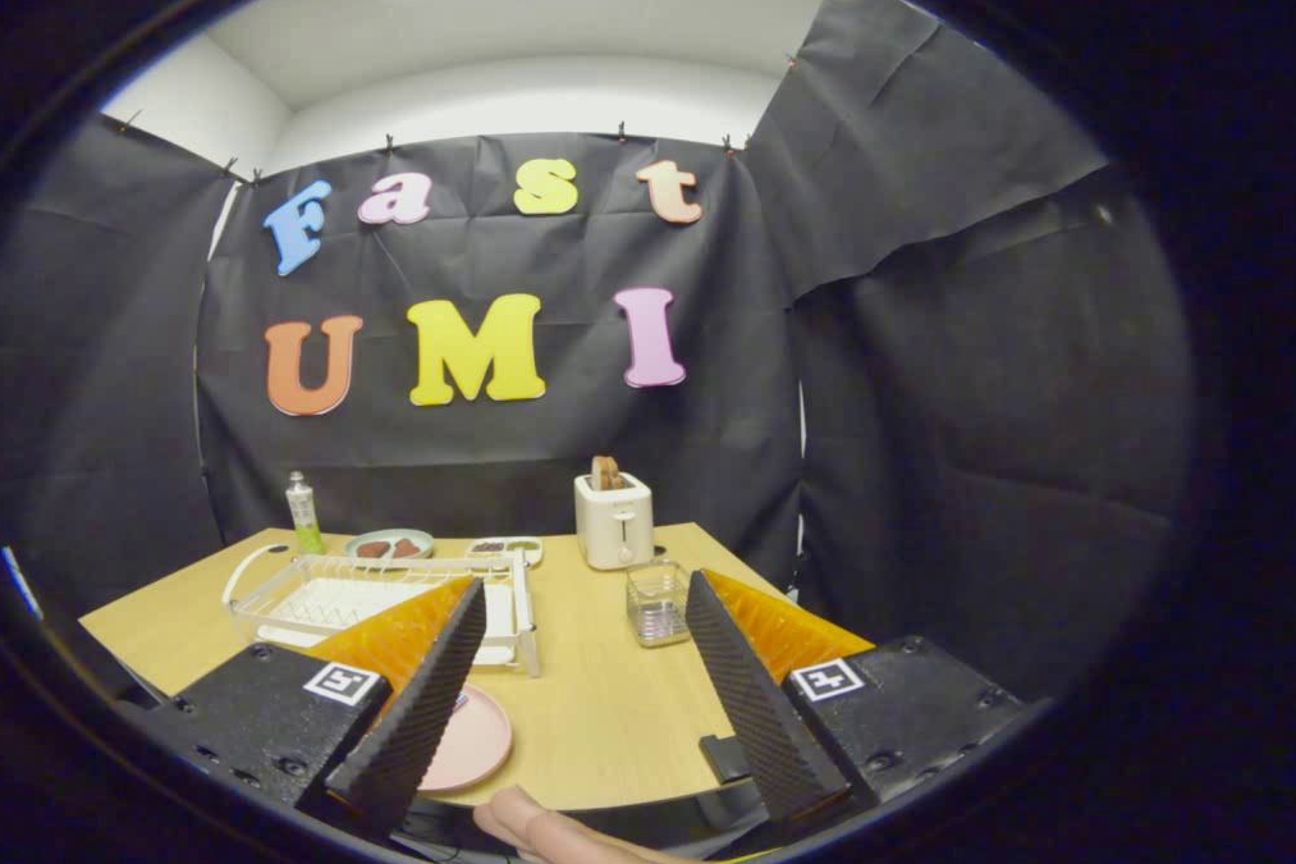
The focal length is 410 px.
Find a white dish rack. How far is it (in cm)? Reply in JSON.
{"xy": [329, 590], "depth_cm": 53.2}
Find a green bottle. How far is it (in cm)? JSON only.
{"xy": [301, 494], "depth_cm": 69.7}
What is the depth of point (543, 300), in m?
1.034
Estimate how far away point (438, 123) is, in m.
0.976
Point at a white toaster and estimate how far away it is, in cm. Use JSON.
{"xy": [613, 511], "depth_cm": 69.9}
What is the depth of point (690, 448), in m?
1.073
